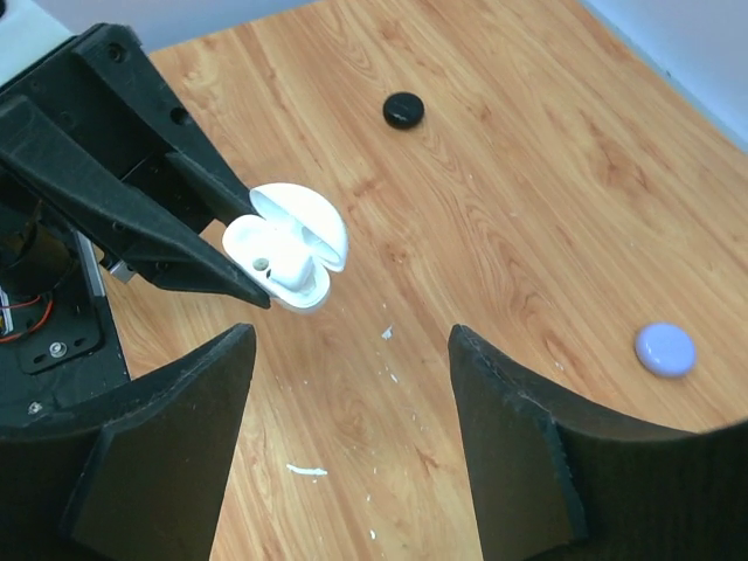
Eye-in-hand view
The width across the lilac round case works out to 50 mm.
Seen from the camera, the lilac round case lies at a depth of 403 mm.
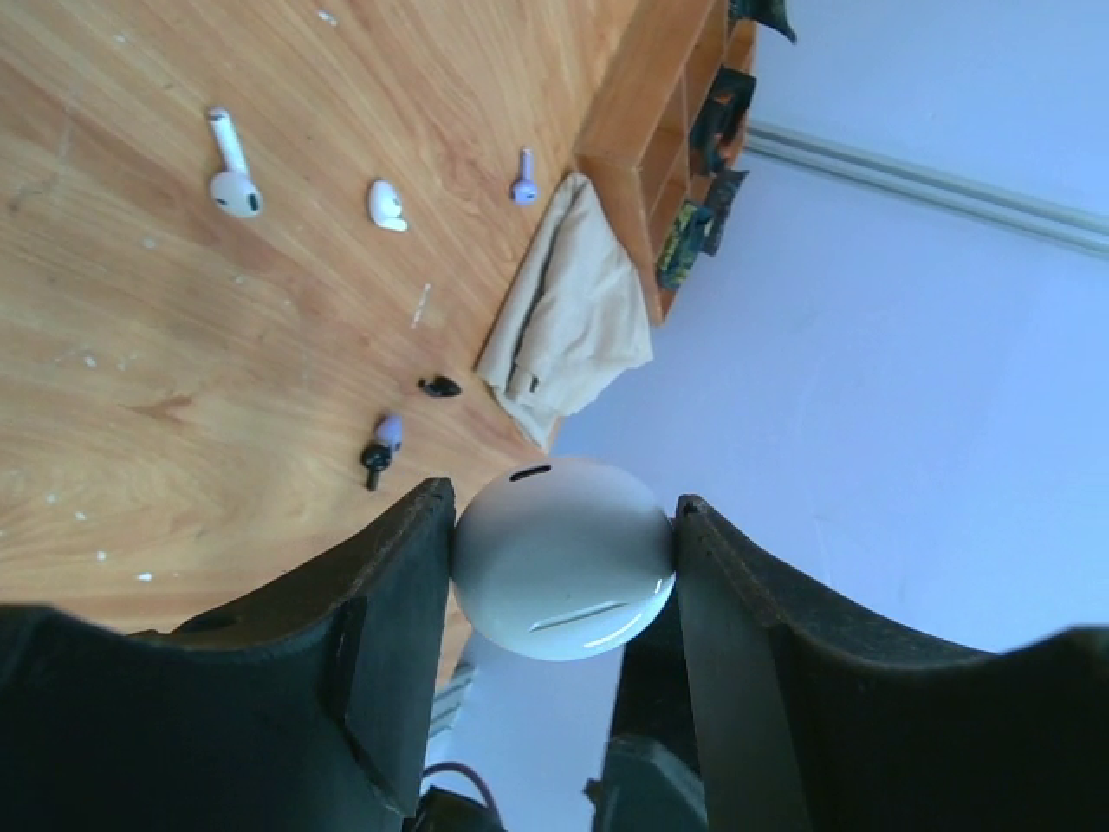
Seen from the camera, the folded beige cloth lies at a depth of 514 mm.
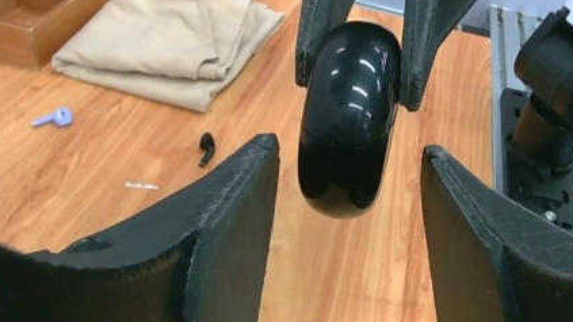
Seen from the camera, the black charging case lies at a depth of 112 mm.
